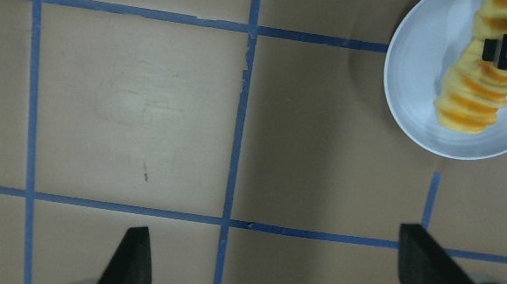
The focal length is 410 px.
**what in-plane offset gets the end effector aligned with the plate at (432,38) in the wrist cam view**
19.6 cm right and 8.0 cm up

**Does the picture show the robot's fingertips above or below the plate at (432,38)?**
below

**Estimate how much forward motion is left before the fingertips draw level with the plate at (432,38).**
~29.9 cm

